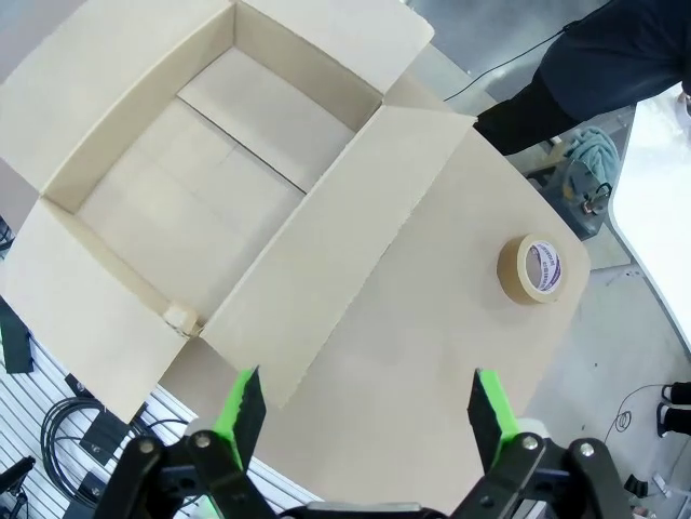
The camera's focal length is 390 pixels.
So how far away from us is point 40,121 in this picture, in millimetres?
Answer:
301 millimeters
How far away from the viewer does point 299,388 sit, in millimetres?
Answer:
476 millimeters
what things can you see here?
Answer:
open cardboard box, tape roll, gripper fingers, black cables, table, people's legs, bluish cloth
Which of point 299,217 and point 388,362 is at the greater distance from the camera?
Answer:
Point 388,362
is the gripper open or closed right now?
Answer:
open, fingers wide apart
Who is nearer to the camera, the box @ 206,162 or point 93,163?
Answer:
Point 93,163
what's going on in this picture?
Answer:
a gripper with green-lined fingers is over a tan tabletop that has an open cardboard box and a roll of tape on it, with people standing nearby.
